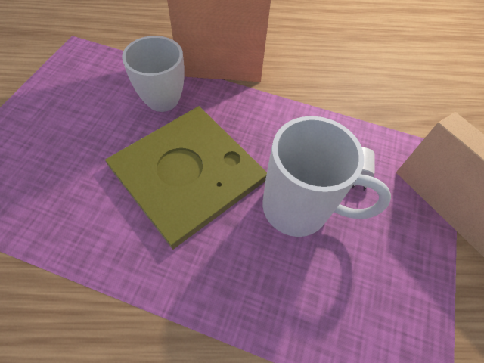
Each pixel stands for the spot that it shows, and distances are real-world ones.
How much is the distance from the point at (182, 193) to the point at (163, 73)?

Roughly 5.3 inches.

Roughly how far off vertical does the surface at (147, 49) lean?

Roughly 2°.

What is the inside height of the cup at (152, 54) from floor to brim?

Roughly 2.6 inches.

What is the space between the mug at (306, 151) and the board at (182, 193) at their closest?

Roughly 0.3 inches.

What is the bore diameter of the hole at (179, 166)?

Roughly 2.0 inches.

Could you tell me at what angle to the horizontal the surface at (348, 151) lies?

Roughly 90°.

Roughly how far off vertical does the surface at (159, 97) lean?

Roughly 10°.

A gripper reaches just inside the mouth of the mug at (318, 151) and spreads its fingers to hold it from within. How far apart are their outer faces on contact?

Roughly 2.7 inches.

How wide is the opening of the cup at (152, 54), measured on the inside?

Roughly 2.4 inches.

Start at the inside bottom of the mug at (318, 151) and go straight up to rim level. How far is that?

Roughly 4.0 inches.

